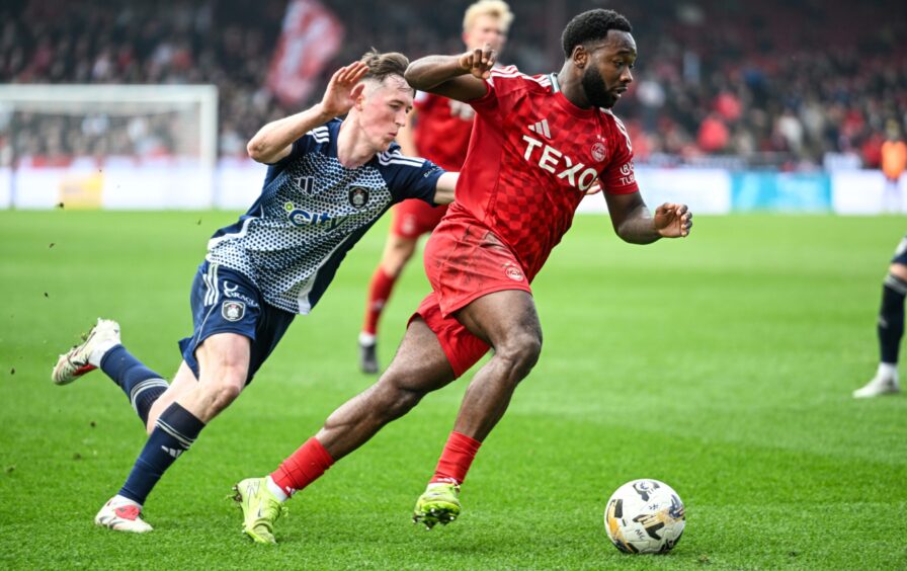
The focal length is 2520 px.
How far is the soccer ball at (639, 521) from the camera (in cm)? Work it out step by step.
Edges: (603, 516), (685, 516)
True span ≈ 32.1 cm
Span in the image = 685 - 603 = 82 px
Depth = focal length × true span / span in the image = 2520 × 32.1 / 82 = 986.5 cm
